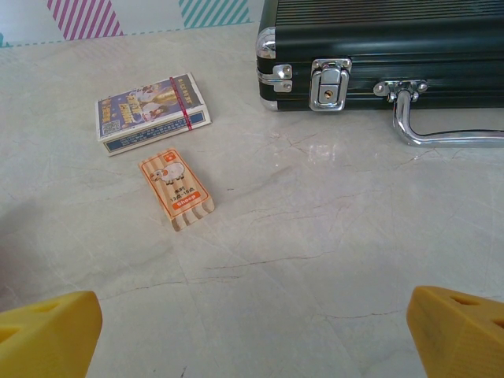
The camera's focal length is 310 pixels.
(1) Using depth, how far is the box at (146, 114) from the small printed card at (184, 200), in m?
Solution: 0.097 meters.
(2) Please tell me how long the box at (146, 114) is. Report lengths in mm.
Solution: 87 millimeters.
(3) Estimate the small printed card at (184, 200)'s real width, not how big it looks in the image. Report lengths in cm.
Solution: 2.7 centimeters.
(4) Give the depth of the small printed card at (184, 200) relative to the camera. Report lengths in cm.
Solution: 19.1 centimeters.
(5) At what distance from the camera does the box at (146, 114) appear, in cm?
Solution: 24.7 centimeters.
